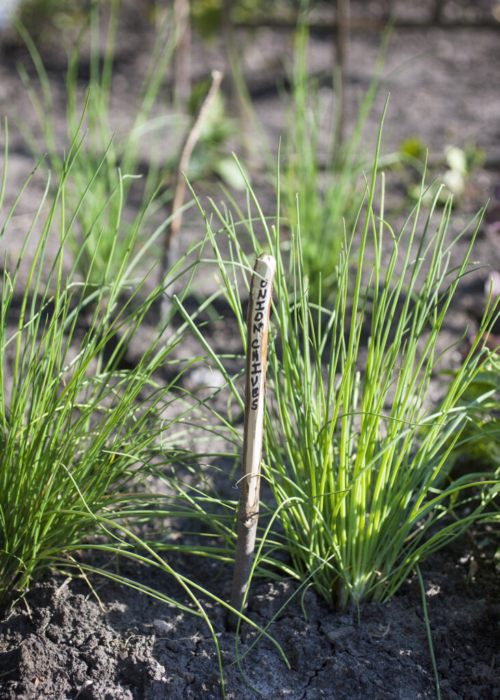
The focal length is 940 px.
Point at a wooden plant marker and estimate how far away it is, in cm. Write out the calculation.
Pixel: (253, 428)
Edge pixels: (233, 629), (264, 257)
Apparent size = √((264 - 233)² + (629 - 257)²) = 373 px
Actual size ≈ 27.3 cm
Distance = focal length · actual size / apparent size = 940 · 27.3 / 373 = 68.8 cm
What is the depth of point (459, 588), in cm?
78.0
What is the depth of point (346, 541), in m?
0.75
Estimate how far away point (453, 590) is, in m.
0.78
